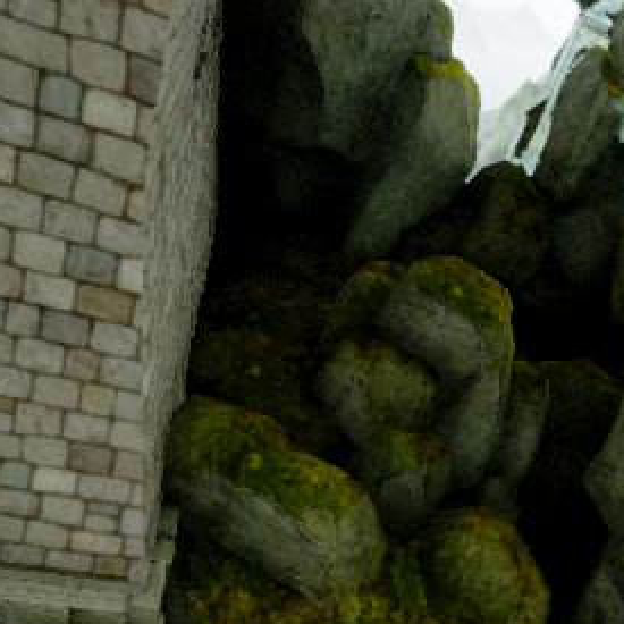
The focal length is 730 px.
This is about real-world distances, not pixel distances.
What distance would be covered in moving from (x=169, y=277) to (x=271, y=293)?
6.98 meters

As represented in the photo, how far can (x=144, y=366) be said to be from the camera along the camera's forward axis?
7977 millimetres

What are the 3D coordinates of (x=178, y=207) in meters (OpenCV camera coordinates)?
(-1.70, -1.28, 10.44)

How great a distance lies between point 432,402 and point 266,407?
8.90ft

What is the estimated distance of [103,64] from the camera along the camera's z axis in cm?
689

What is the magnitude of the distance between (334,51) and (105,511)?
10.9m

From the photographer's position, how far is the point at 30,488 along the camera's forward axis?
8.28 m

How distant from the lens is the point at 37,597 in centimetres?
845

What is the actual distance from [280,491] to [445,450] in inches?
123

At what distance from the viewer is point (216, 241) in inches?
746

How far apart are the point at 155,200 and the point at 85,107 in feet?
4.23

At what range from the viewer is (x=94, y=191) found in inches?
290

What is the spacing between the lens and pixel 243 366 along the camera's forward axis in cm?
1285

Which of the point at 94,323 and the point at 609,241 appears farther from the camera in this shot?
the point at 609,241

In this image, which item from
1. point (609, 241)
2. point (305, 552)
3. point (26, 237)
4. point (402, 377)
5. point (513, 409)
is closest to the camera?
point (26, 237)

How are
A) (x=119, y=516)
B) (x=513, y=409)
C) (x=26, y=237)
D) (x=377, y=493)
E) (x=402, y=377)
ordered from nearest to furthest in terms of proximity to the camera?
(x=26, y=237) < (x=119, y=516) < (x=377, y=493) < (x=402, y=377) < (x=513, y=409)

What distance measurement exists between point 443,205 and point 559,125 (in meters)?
3.47

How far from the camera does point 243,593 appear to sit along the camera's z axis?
9.33m

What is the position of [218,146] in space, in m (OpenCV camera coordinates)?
(-2.07, -3.79, 18.95)

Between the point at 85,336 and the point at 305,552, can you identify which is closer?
the point at 85,336

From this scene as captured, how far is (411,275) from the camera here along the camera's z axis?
12549 millimetres

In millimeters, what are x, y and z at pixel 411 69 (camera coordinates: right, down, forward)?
(2285, -5122, 16716)
